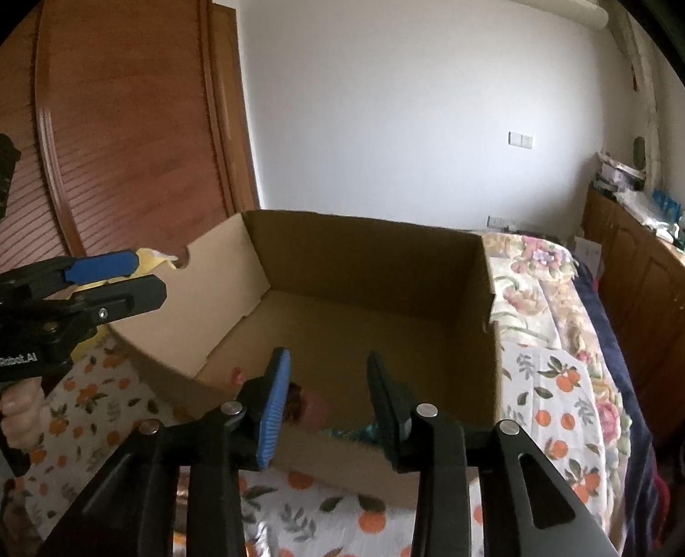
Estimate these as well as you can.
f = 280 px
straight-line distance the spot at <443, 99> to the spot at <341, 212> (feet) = 3.7
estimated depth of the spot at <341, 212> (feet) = 6.9
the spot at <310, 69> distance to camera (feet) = 5.0
